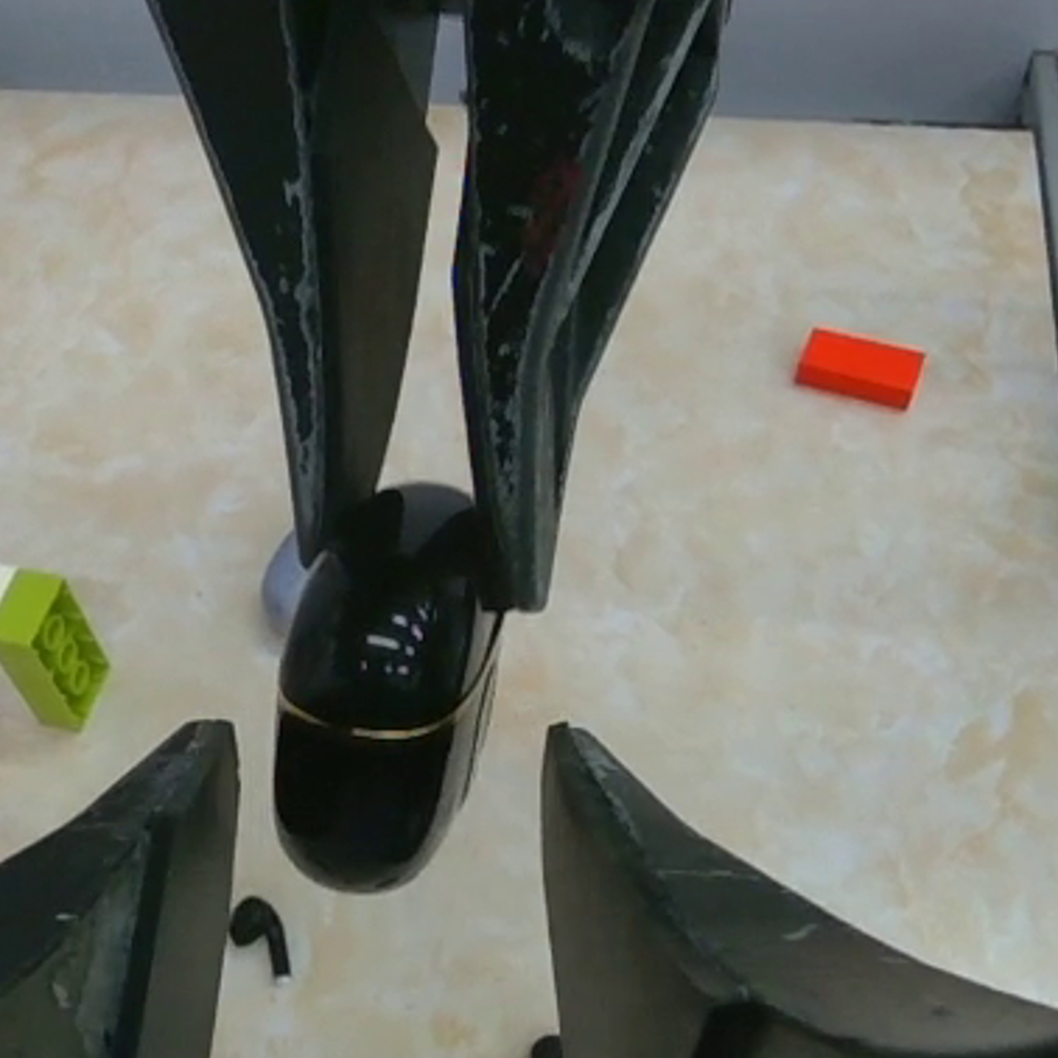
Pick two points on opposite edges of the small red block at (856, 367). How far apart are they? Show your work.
True span: about 4.9 cm
Edges: (804, 354), (915, 382)
Span in the image = sqrt((915 - 804)^2 + (382 - 354)^2) = 114 px
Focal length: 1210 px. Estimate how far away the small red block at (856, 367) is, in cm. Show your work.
Depth = focal length * true span / span in the image = 1210 * 4.9 / 114 = 52.0 cm
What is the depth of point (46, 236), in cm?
67.5
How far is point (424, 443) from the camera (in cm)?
55.4
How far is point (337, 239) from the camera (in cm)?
13.0
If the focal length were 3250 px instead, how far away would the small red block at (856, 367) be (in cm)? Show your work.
Depth = focal length * true span / span in the image = 3250 * 4.9 / 114 = 139.7 cm
